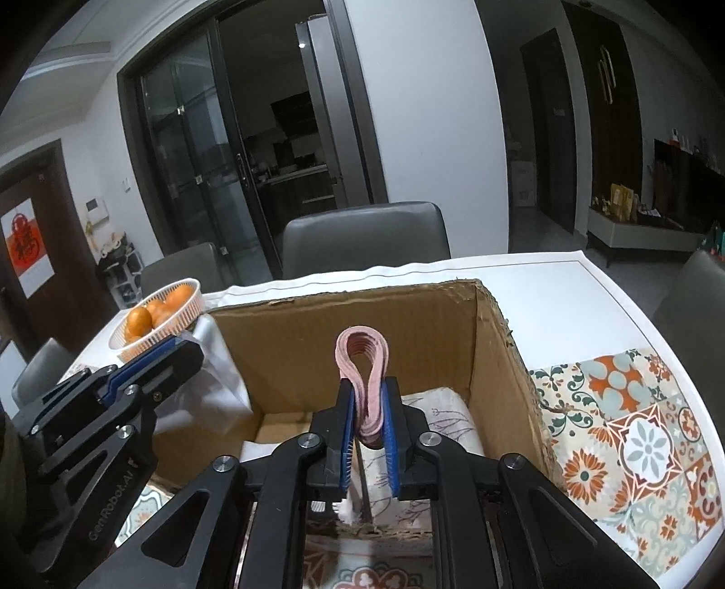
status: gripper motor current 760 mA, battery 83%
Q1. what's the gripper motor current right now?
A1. the gripper motor current is 760 mA.

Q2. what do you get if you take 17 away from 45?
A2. 45 minus 17 is 28.

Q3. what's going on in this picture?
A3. a black gripper with blue-lined jaws is holding a looped pink band over an open container on a dining table, with chairs and other rooms of a home behind it.

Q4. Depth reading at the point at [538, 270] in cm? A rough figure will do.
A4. 44cm

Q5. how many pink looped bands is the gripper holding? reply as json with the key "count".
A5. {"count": 1}

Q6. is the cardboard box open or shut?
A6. the cardboard box is open at the top.

